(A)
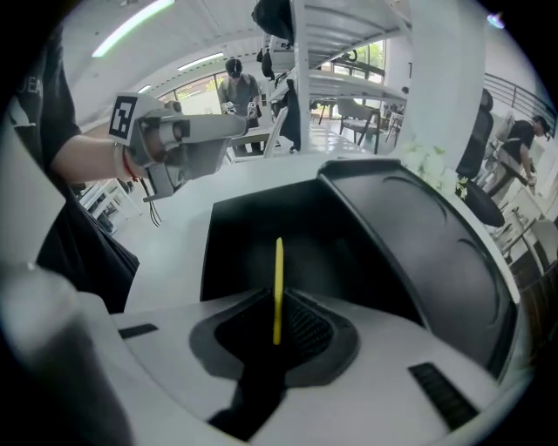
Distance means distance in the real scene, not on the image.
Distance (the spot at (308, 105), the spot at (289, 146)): 189 mm.
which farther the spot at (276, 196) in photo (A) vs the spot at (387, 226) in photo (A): The spot at (276, 196) in photo (A).
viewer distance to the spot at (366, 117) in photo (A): 891 mm.
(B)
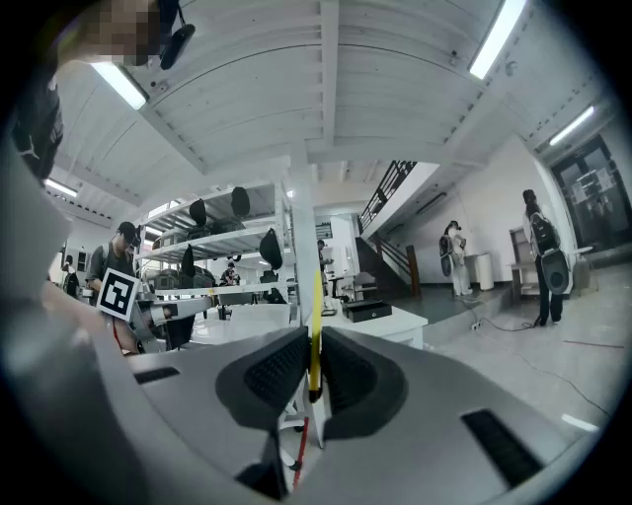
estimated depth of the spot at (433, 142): 1706 mm.
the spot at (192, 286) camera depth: 1106 mm.
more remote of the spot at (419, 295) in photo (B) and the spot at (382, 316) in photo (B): The spot at (419, 295) in photo (B).
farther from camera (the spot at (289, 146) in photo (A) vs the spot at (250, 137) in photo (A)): The spot at (250, 137) in photo (A).
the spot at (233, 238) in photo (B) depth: 1109 mm.
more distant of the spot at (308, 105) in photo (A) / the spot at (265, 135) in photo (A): The spot at (265, 135) in photo (A).
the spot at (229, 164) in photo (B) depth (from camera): 1742 mm.
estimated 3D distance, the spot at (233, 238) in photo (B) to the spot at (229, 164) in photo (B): 1440 mm.
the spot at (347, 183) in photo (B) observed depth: 6481 mm.
